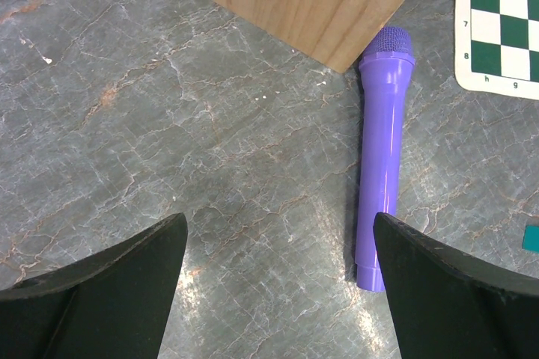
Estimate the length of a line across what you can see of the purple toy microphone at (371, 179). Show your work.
Physical size: about 22.9 cm
Endpoints: (358, 286), (391, 27)
Size in pixels = sqrt((391 - 358)^2 + (286 - 27)^2) = 261 px
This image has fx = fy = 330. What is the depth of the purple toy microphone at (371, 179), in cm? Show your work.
Depth = focal length * physical size / size in pixels = 330 * 22.9 / 261 = 29.0 cm
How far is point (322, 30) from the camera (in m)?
0.270
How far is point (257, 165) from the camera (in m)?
0.293
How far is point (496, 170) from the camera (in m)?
0.337
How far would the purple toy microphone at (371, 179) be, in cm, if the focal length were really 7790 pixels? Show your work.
Depth = focal length * physical size / size in pixels = 7790 * 22.9 / 261 = 683.5 cm
